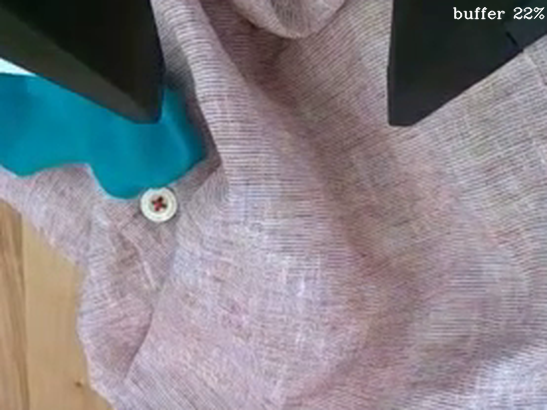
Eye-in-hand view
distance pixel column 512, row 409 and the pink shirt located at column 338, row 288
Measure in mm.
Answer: 60 mm
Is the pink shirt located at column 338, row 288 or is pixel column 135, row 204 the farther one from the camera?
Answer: Pixel column 135, row 204
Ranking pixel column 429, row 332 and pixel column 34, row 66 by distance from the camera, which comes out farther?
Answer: Pixel column 429, row 332
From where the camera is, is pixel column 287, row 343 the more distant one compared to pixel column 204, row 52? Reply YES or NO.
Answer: YES
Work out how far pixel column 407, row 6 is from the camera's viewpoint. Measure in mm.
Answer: 88 mm
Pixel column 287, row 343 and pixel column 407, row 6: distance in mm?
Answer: 141 mm
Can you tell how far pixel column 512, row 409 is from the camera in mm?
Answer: 172 mm
